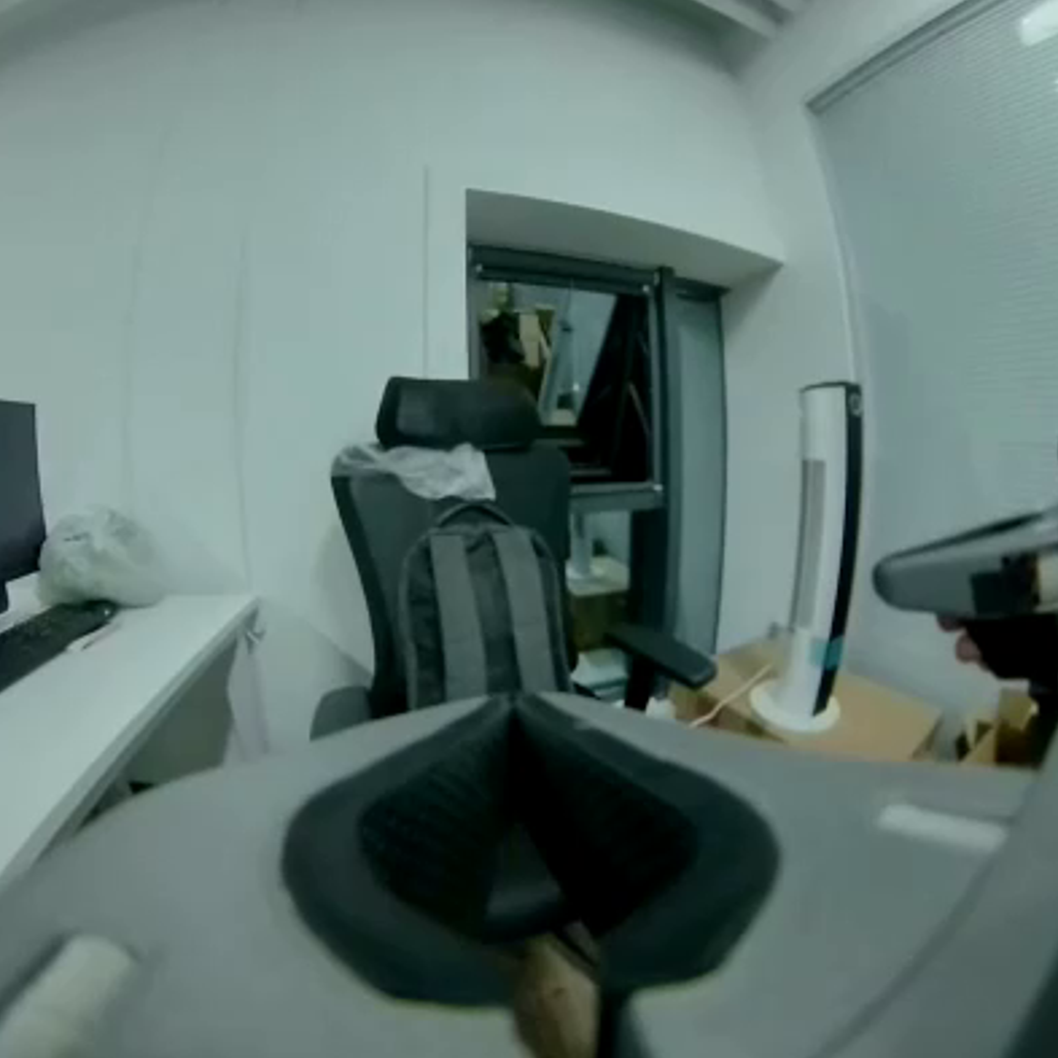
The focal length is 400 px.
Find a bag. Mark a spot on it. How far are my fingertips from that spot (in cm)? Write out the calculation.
Where the fingertips would meet: pixel (521, 687), depth: about 11.0 cm
Bag: pixel (477, 582), depth: about 66.4 cm
Ahead = object depth - fingertip depth = 66.4 - 11.0 = 55.4 cm
Right of the fingertips: about -3.4 cm
Down from the fingertips: about 8.3 cm
Distance = sqrt(ahead^2 + right^2 + down^2) = sqrt(55.4^2 + (-3.4)^2 + 8.3^2) = 56.1 cm
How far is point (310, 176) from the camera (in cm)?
94.0
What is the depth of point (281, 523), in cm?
104.6
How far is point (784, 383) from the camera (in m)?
1.418
